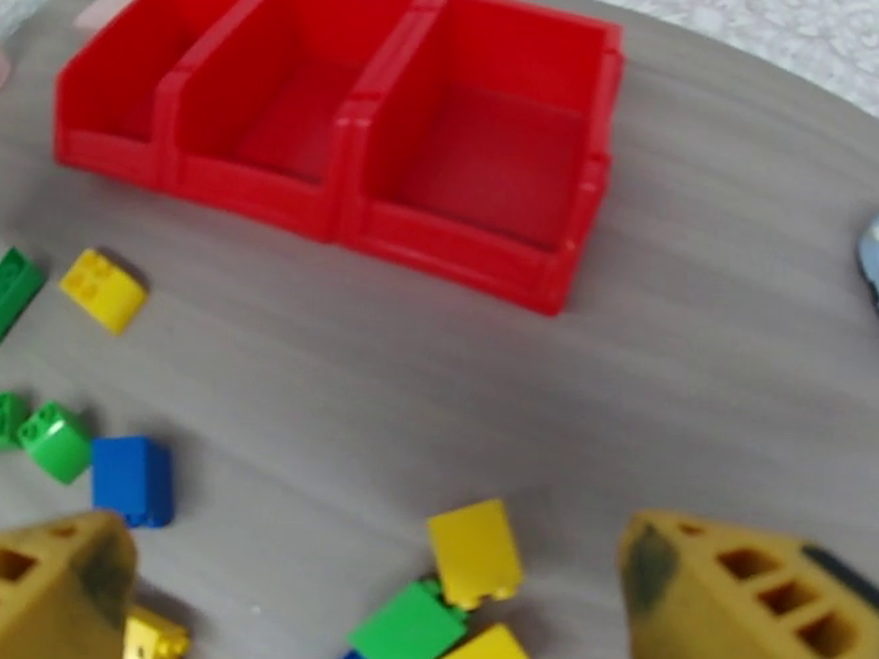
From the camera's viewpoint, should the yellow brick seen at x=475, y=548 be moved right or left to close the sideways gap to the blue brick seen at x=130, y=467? left
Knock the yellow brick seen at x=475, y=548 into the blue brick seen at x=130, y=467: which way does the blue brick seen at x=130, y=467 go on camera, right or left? left
